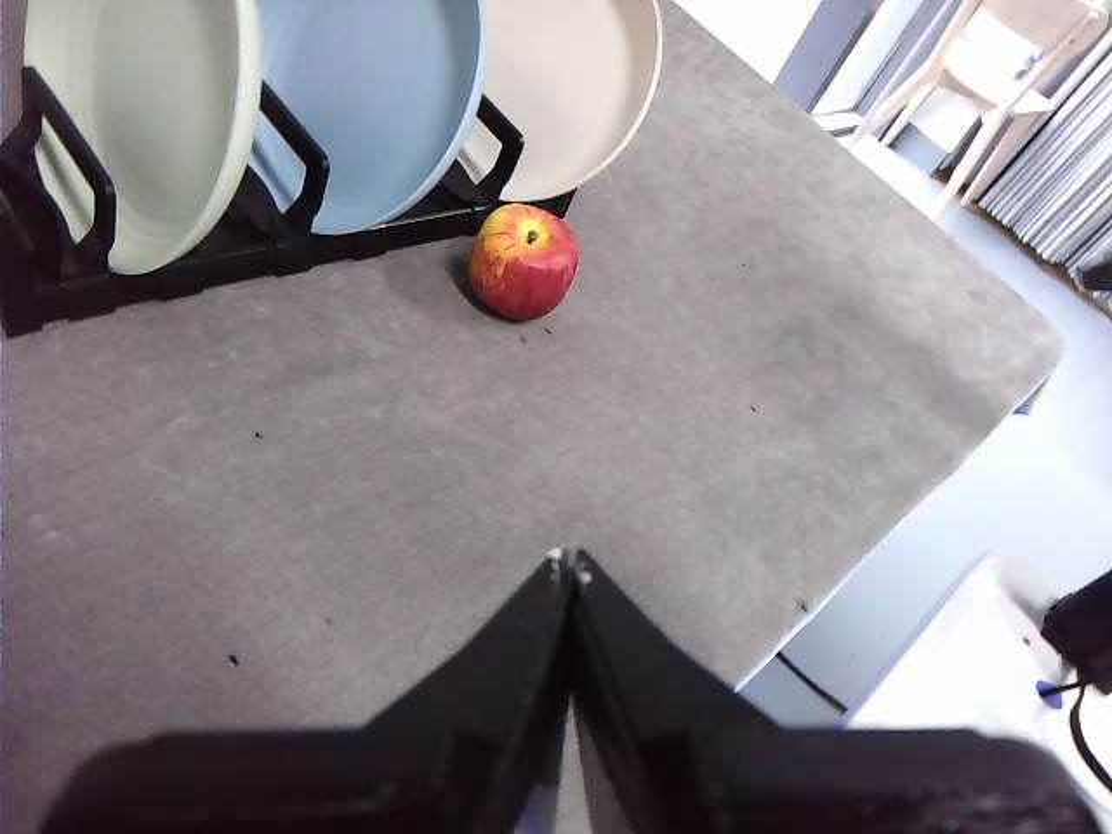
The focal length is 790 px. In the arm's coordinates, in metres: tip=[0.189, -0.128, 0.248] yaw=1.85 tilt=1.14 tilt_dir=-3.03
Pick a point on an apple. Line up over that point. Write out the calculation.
Apple: pixel (527, 251)
Where the gripper would land: below the picture
Offset right in the picture ≈ 0.035 m
Offset up in the picture ≈ 0.348 m
Picture right, in the arm's axes = (cos(yaw), sin(yaw)) = (cos(1.85), sin(1.85)) = (-0.276, 0.961)
Picture up, in the arm's axes = (-sin(yaw), cos(yaw)) = (-0.961, -0.276)
Move = offset right · picture right + offset up · picture up = 0.035 · (-0.276, 0.961) + 0.348 · (-0.961, -0.276) = (-0.344, -0.062) m
Goal = tip + move = (0.189, -0.128) + (-0.344, -0.062) = (-0.155, -0.190) m
Length of the move = √((-0.344)² + (-0.062)²) = 0.350 m
Lined up before the move (within 0.02 m)? 0.350 ≥ 0.02, so no
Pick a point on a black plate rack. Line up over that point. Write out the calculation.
Black plate rack: pixel (56, 277)
Where the gripper would land: below the picture
Offset right in the picture ≈ -0.204 m
Offset up in the picture ≈ 0.262 m
Picture right, in the arm's axes = (cos(yaw), sin(yaw)) = (cos(1.85), sin(1.85)) = (-0.276, 0.961)
Picture up, in the arm's axes = (-sin(yaw), cos(yaw)) = (-0.961, -0.276)
Move = offset right · picture right + offset up · picture up = -0.204 · (-0.276, 0.961) + 0.262 · (-0.961, -0.276) = (-0.195, -0.268) m
Goal = tip + move = (0.189, -0.128) + (-0.195, -0.268) = (-0.006, -0.396) m
Length of the move = √((-0.195)² + (-0.268)²) = 0.331 m
Lined up before the move (within 0.02 m)? 0.331 ≥ 0.02, so no
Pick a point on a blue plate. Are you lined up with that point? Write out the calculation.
Blue plate: pixel (379, 77)
Where the gripper would land: below the picture
Offset right in the picture ≈ -0.077 m
Offset up in the picture ≈ 0.421 m
Picture right, in the arm's axes = (cos(yaw), sin(yaw)) = (cos(1.85), sin(1.85)) = (-0.276, 0.961)
Picture up, in the arm's axes = (-sin(yaw), cos(yaw)) = (-0.961, -0.276)
Move = offset right · picture right + offset up · picture up = -0.077 · (-0.276, 0.961) + 0.421 · (-0.961, -0.276) = (-0.383, -0.190) m
Goal = tip + move = (0.189, -0.128) + (-0.383, -0.190) = (-0.194, -0.318) m
Length of the move = √((-0.383)² + (-0.190)²) = 0.428 m
Lined up (within 0.02 m)? 0.428 ≥ 0.02, so no
